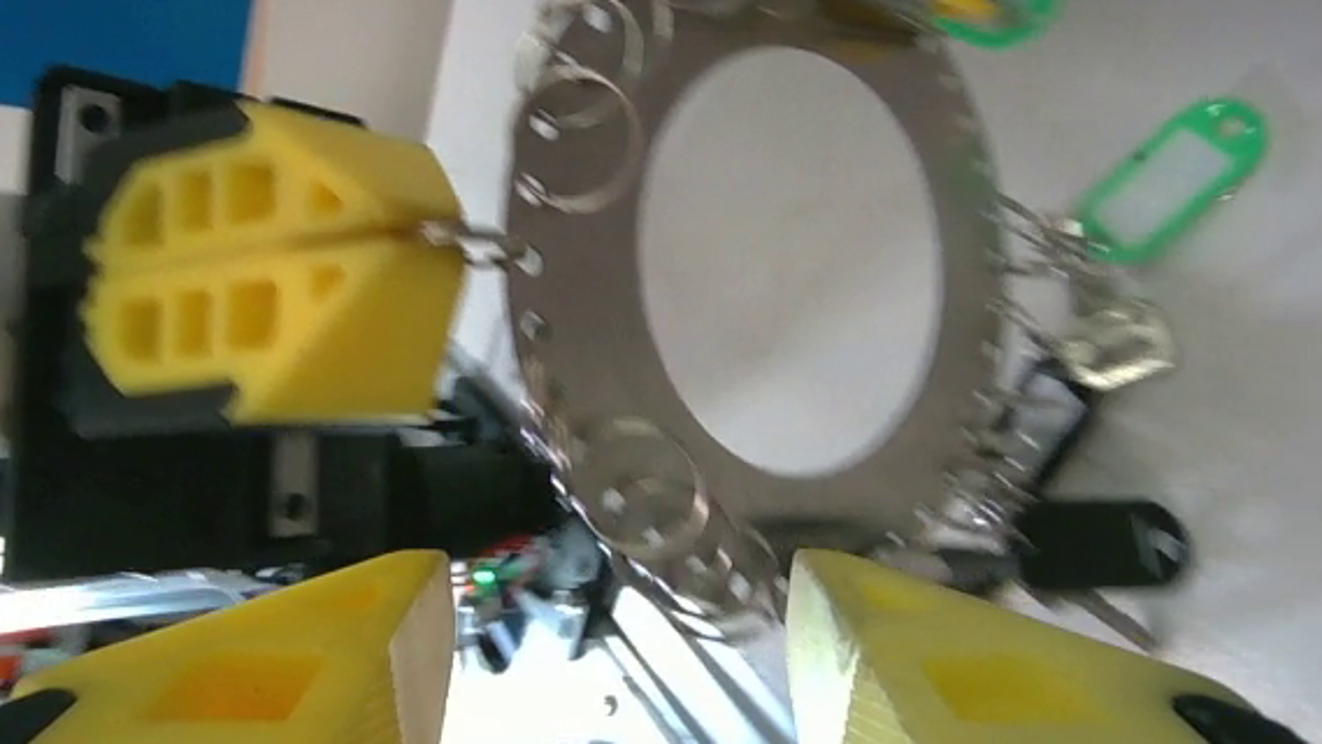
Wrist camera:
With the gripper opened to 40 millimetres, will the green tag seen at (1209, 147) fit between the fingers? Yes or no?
yes
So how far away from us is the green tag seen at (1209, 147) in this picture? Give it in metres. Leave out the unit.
0.223
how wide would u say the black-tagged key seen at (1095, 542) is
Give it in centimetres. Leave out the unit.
2.1
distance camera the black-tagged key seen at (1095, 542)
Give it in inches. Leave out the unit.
9.1
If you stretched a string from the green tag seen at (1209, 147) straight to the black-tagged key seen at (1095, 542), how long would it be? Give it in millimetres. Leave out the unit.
103
